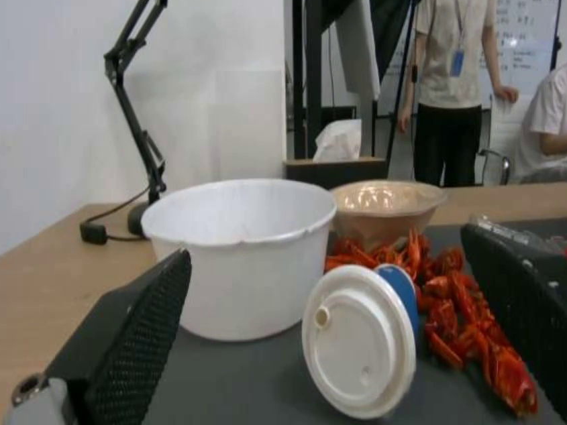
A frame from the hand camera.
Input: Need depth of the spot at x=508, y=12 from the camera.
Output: Depth: 2411mm.
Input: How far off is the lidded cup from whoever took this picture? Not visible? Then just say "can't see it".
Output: 223mm.
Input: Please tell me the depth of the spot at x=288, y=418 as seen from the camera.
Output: Approximately 251mm.
